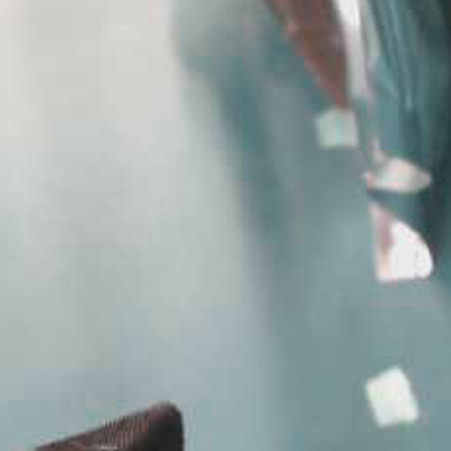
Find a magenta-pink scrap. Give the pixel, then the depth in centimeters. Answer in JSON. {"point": null, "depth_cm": null}
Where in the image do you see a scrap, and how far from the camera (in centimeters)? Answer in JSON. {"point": [393, 399], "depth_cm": 37.0}
